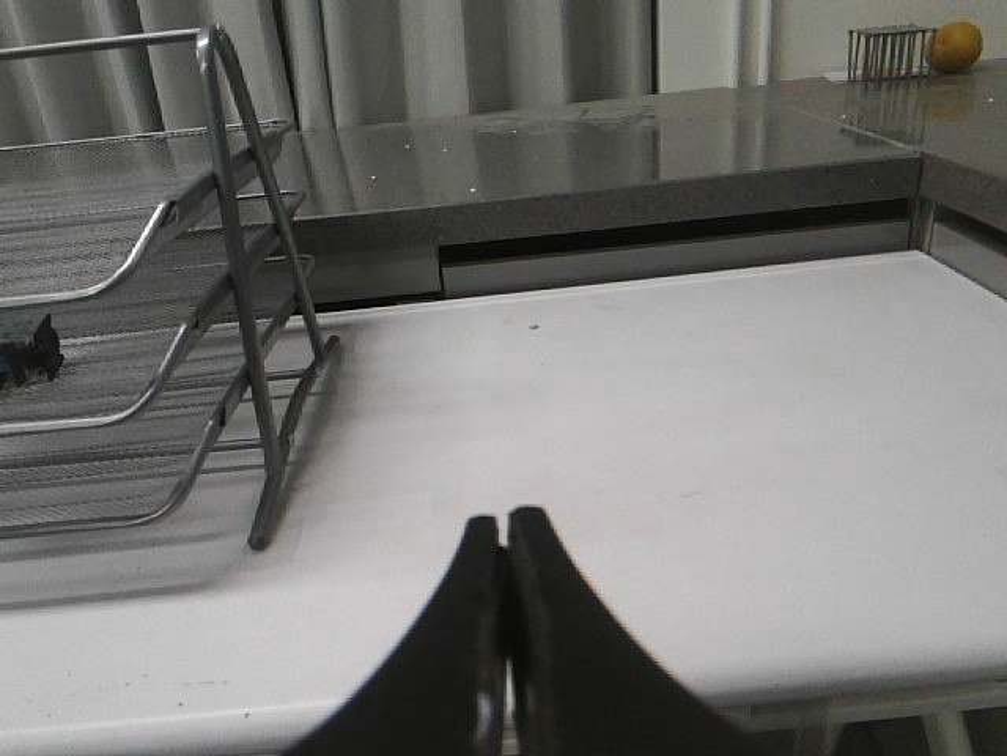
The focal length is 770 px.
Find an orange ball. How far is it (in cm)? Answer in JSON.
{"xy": [952, 44], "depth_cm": 115.8}
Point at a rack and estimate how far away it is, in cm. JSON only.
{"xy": [236, 237], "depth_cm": 44.5}
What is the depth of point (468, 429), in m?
0.528
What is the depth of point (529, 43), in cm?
129.5
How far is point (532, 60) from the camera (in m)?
1.304
